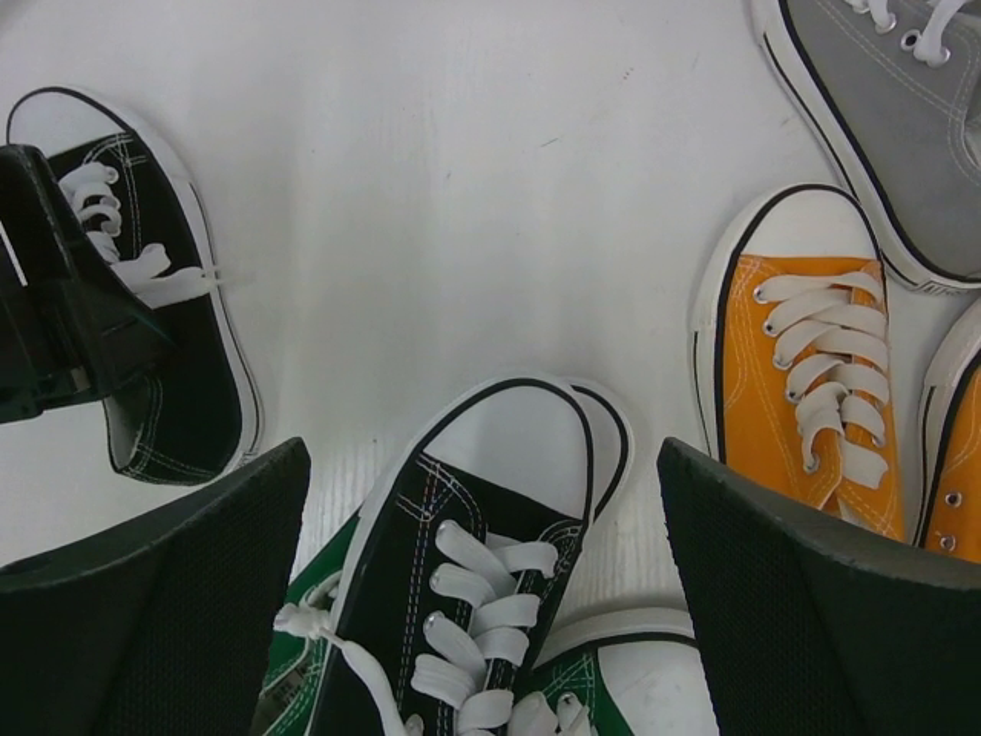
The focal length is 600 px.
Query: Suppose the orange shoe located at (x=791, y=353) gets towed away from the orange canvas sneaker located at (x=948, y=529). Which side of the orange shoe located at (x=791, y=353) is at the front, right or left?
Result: left
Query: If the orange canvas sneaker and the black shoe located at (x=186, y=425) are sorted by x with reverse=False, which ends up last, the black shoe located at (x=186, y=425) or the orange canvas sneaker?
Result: the orange canvas sneaker
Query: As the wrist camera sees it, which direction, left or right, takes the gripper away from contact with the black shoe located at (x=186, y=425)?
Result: right
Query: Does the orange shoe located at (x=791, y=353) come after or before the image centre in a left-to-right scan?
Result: after
